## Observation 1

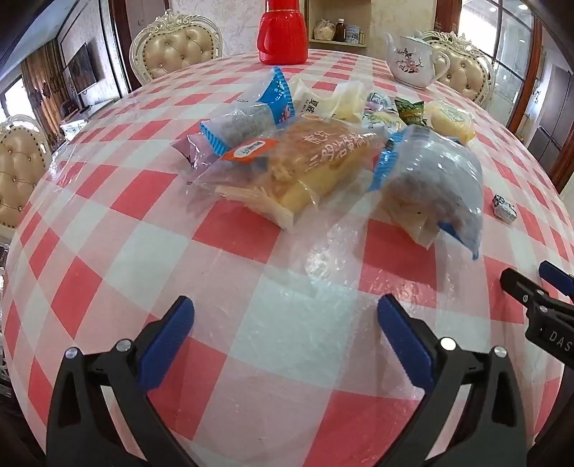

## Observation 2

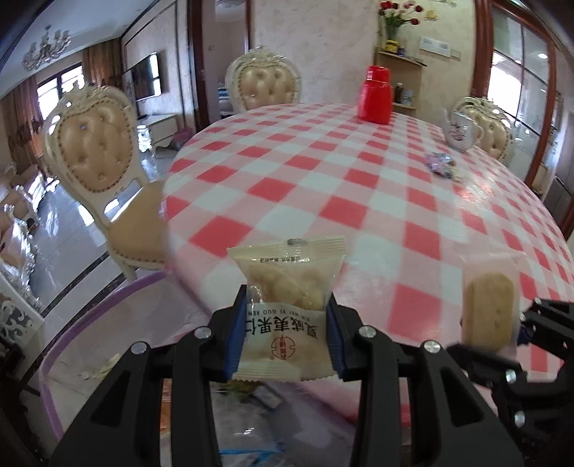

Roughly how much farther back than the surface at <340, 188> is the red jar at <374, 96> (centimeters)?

31.4 centimetres.

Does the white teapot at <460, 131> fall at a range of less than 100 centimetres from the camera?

Yes.

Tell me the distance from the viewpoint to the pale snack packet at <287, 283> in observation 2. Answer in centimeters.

10.9 centimetres.

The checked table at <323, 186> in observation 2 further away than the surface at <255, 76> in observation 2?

No.

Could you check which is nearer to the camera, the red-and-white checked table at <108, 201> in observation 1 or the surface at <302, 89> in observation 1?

The red-and-white checked table at <108, 201> in observation 1.

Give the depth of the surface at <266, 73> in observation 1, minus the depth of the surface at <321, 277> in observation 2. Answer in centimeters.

29.2 centimetres.

